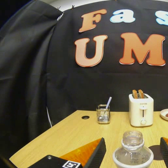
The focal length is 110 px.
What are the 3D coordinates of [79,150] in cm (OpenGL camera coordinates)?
(-1.6, -8.7, -10.8)

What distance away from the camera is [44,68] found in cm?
97.1

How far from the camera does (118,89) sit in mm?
741

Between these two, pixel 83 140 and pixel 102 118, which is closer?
pixel 83 140

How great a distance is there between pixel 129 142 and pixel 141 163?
0.04 meters

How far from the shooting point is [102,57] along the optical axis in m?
0.78

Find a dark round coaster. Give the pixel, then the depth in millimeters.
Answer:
[156, 152], 225 millimeters

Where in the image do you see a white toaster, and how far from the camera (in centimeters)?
(141, 110), 41.8 centimeters

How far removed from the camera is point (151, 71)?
63.9 cm

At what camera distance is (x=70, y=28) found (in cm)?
91.1

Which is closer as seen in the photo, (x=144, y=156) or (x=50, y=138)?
(x=144, y=156)

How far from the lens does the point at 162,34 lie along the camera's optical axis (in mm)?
591

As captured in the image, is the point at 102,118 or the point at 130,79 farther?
the point at 130,79

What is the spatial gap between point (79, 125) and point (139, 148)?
49.0 centimetres

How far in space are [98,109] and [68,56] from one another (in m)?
0.59

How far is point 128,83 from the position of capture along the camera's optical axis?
27.98 inches

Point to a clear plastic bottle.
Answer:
[133,163]

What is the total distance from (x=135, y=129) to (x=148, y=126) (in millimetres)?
78

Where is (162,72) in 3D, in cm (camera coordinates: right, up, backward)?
(53.6, 11.3, -60.7)

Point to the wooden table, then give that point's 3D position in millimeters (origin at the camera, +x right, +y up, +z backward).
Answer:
(68,137), at (-96, -263, -438)

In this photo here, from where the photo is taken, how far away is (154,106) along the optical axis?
637mm

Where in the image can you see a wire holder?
[103,114]
